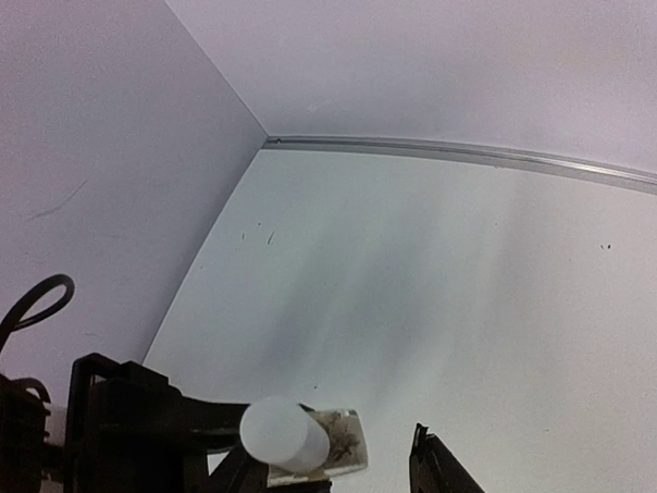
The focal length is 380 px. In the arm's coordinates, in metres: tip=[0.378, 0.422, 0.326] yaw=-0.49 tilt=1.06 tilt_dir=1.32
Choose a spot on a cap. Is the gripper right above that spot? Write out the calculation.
Cap: at (285, 436)
Where the gripper would land: (348, 449)
Error right in the image ≈ -0.008 m
Error up in the image ≈ 0.002 m
Image right, in the arm's axes = (cos(yaw), sin(yaw)) = (cos(-0.49), sin(-0.49)) = (0.882, -0.471)
Image up, in the arm's axes = (-sin(yaw), cos(yaw)) = (0.471, 0.882)
Move = error right × image right + error up × image up = -0.008 × (0.882, -0.471) + 0.002 × (0.471, 0.882) = (-0.006, 0.006) m
New position = tip + move = (0.378, 0.422) + (-0.006, 0.006) = (0.372, 0.428) m
Length of the move = √((-0.006)² + 0.006²) = 0.008 m
Lined up (within 0.02 m)? 0.008 < 0.02, so yes
